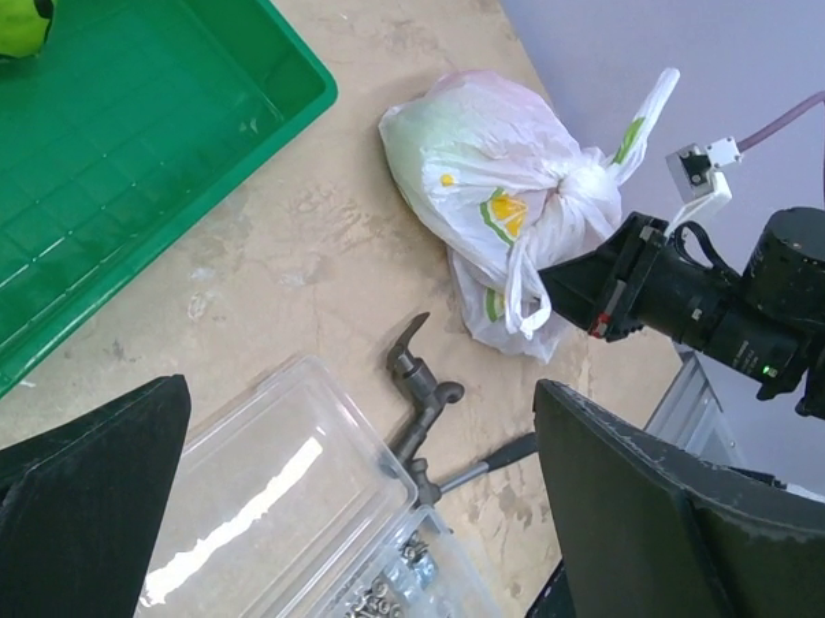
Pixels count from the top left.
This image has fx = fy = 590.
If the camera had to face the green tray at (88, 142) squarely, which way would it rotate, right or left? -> left
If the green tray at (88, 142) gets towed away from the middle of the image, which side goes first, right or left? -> left
